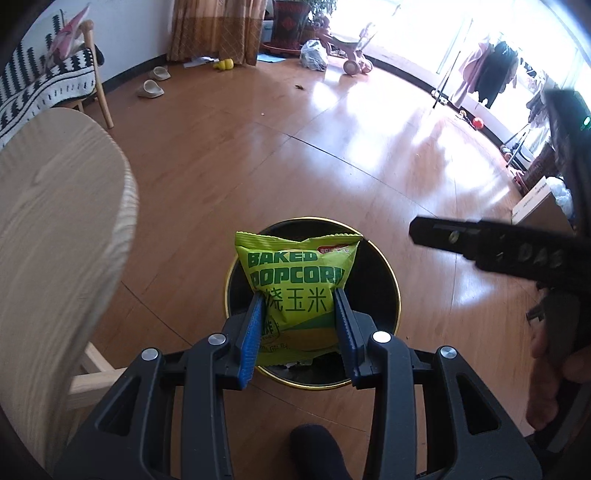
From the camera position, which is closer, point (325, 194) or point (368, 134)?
point (325, 194)

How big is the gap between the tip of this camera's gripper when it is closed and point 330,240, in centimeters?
4.0

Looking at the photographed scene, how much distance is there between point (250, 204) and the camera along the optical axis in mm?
664

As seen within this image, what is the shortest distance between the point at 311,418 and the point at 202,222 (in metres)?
0.579

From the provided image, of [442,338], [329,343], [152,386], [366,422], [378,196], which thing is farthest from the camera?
[378,196]

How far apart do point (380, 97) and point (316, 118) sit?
0.868m

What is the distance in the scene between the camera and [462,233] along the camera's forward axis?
0.101m

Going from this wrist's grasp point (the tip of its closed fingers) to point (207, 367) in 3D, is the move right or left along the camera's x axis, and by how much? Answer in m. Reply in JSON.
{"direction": "left", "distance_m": 0.028}

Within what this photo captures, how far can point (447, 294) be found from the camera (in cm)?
63.8

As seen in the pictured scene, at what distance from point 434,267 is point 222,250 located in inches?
27.09

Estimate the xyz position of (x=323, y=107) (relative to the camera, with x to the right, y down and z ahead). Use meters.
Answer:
(0.146, -0.728, 1.102)

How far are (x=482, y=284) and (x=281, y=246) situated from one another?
98.4 cm

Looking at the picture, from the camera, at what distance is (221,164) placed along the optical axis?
28.76 inches

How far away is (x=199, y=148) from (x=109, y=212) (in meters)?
0.792

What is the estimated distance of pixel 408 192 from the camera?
85.6cm

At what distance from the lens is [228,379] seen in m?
0.061

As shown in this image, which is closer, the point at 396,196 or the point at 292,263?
the point at 292,263

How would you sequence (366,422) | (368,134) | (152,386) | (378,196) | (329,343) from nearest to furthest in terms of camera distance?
1. (152,386)
2. (329,343)
3. (366,422)
4. (378,196)
5. (368,134)

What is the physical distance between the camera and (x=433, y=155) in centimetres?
112.0

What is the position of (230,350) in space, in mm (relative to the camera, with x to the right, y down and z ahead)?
(-24, 40, 73)

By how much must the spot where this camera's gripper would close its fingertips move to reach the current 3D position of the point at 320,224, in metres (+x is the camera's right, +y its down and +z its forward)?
(0.036, -0.058, 0.212)

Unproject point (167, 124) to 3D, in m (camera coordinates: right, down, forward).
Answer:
(-0.592, -0.525, 0.815)

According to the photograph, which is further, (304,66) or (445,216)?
(304,66)

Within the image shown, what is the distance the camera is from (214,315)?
48.2 centimetres

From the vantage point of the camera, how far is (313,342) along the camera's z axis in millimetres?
112

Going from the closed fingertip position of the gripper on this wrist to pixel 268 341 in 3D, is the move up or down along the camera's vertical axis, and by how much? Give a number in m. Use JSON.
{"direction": "down", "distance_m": 0.020}

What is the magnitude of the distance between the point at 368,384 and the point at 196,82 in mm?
1605
